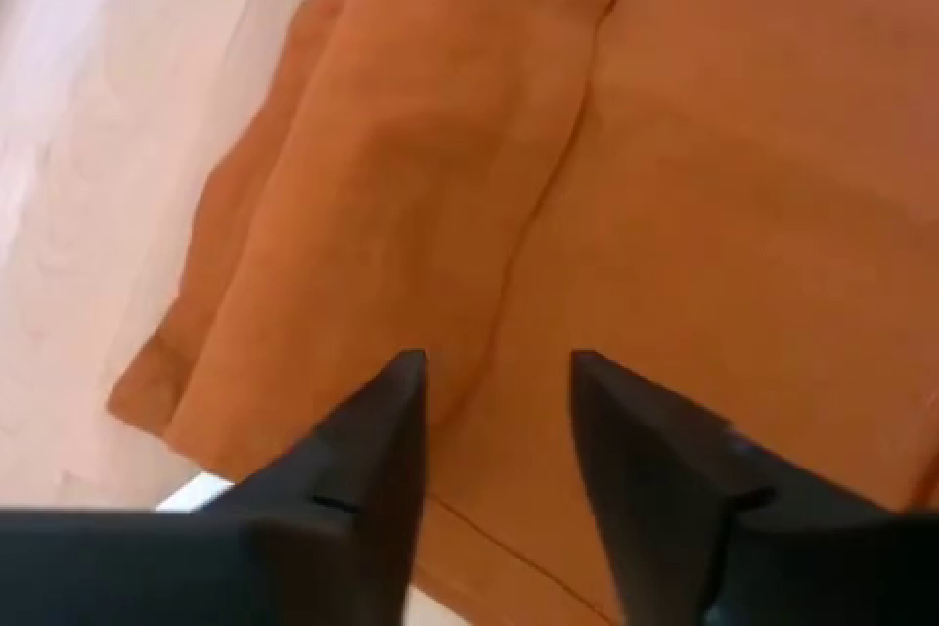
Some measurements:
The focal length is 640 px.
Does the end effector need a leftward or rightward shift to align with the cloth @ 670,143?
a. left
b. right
b
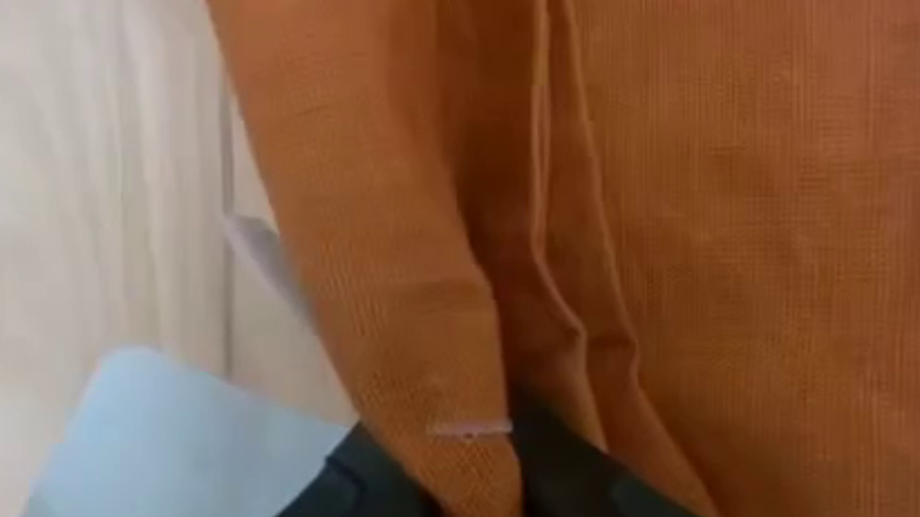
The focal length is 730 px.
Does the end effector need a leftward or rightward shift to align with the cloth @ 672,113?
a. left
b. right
b
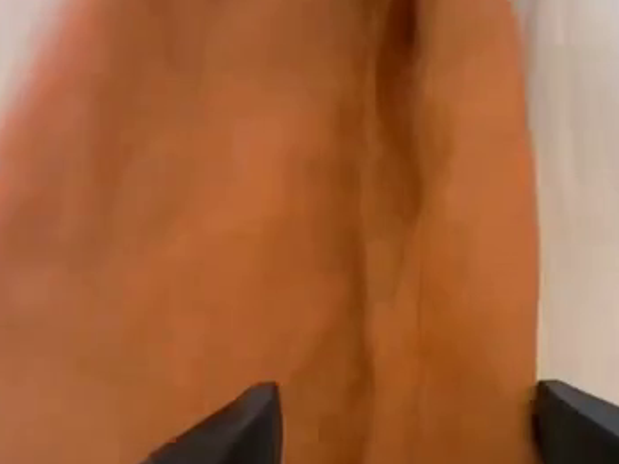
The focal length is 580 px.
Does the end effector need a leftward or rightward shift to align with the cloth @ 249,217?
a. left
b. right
a
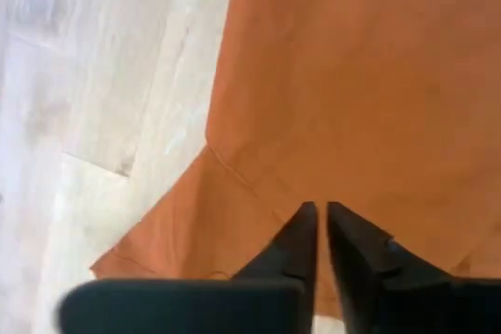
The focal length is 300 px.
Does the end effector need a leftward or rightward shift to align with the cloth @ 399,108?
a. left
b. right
b
